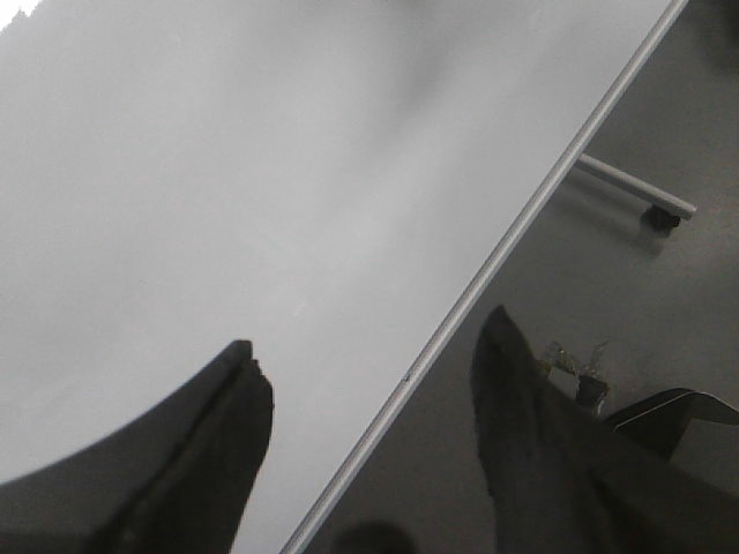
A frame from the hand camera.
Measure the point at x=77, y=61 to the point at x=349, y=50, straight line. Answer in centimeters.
15.2 cm

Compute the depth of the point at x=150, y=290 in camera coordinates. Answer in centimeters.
32.4 cm

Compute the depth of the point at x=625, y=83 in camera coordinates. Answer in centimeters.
50.9 cm

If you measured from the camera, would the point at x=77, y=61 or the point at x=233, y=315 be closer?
the point at x=77, y=61

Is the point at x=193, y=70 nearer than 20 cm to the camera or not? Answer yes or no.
no

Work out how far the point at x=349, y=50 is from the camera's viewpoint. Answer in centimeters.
35.2 cm

